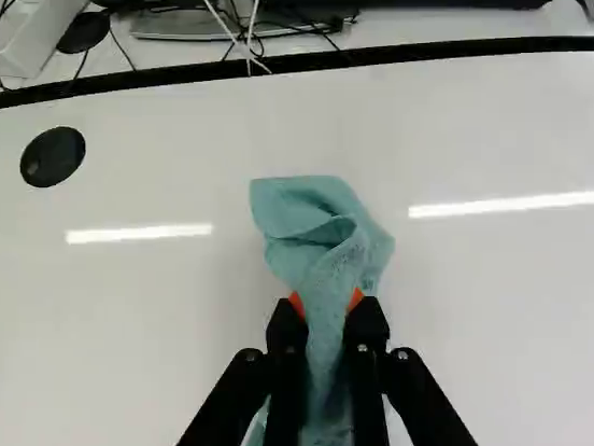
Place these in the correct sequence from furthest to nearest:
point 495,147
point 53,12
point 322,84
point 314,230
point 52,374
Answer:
1. point 53,12
2. point 322,84
3. point 495,147
4. point 52,374
5. point 314,230

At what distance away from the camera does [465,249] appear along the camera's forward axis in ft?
0.884

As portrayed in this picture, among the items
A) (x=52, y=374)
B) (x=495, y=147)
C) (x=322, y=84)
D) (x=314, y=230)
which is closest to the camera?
(x=314, y=230)

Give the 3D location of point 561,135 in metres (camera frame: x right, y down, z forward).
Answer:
(0.345, -0.116, 0.305)

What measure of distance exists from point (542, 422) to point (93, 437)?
427 mm

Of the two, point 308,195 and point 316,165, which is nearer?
point 308,195

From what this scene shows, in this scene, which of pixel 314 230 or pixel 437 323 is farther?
pixel 437 323

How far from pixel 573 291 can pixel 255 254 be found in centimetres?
35.3

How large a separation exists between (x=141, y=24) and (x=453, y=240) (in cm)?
52.9

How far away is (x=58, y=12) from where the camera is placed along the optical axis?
41.8 centimetres

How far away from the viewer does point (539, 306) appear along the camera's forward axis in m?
0.239

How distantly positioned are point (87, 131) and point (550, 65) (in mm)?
650

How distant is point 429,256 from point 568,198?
19.2cm

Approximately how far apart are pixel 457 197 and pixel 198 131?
1.103 feet

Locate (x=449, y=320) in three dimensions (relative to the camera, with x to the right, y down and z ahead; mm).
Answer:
(159, 102, 245)

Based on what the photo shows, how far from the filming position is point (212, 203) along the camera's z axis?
32.1cm

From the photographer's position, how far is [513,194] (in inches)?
11.22

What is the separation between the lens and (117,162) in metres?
0.353

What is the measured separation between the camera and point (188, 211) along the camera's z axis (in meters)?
0.320

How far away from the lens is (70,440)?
23.6cm

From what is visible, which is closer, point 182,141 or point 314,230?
point 314,230

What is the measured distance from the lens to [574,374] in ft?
0.697

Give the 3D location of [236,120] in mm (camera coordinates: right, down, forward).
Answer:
(-78, -134, 360)
